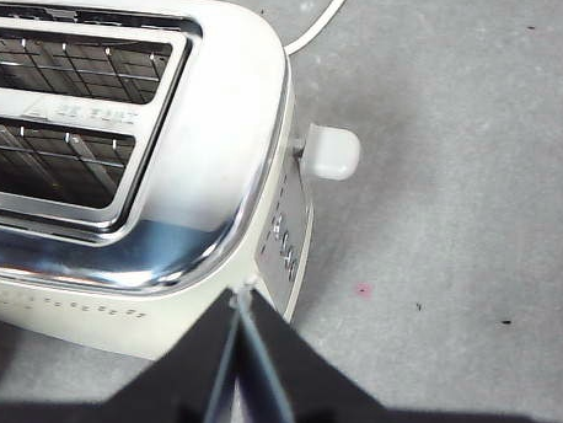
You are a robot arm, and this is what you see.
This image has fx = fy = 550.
Is point column 30, row 28 nearer the camera than point column 412, row 162 is?
Answer:
Yes
does point column 338, row 408 sit further than 0.06 metres away from the lens
Answer:
Yes
Which is further into the scene, point column 132, row 33 or point column 175, row 283?
Answer:
Point column 132, row 33
Quick sanity check: point column 318, row 107 more than 0.8 metres out from the camera?
Answer:
No
What's the distance to point column 146, row 250 from the camera position?
Answer:
Roughly 0.214 metres
